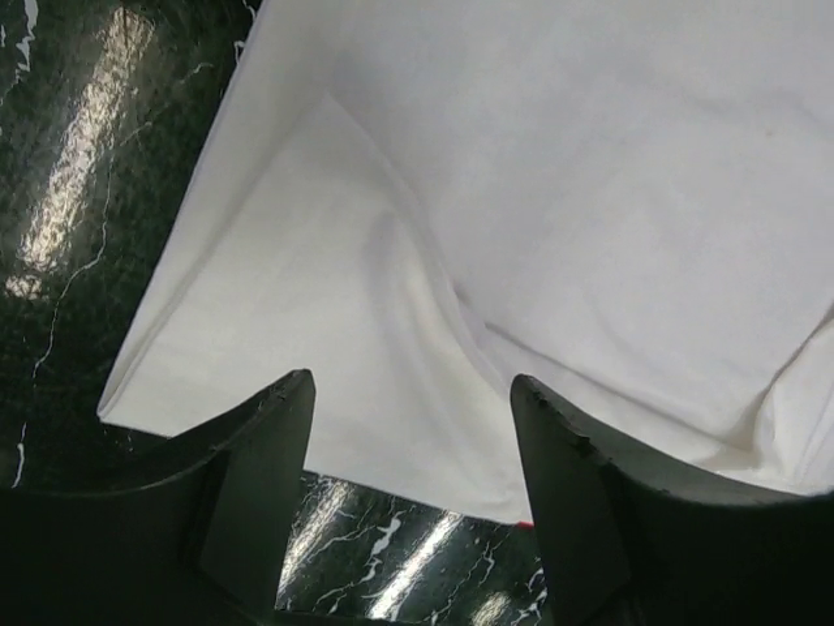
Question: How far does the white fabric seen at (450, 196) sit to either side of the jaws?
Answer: Just about 1.4 centimetres right.

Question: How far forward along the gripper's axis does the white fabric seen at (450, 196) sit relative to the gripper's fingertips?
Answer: About 8.3 centimetres.

